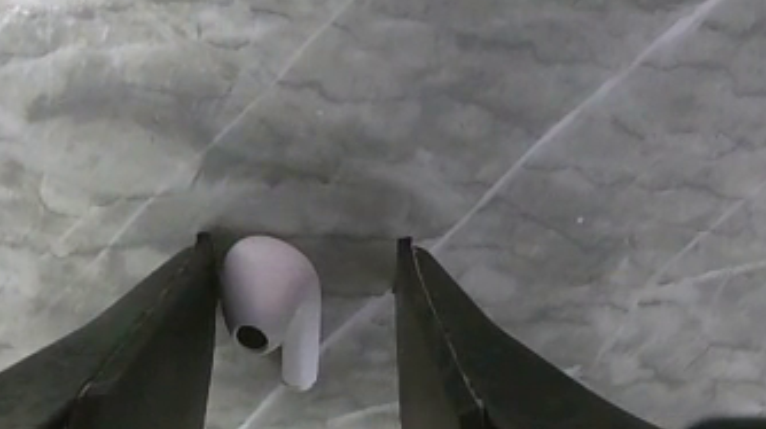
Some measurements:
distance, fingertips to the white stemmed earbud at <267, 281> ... 6 mm.
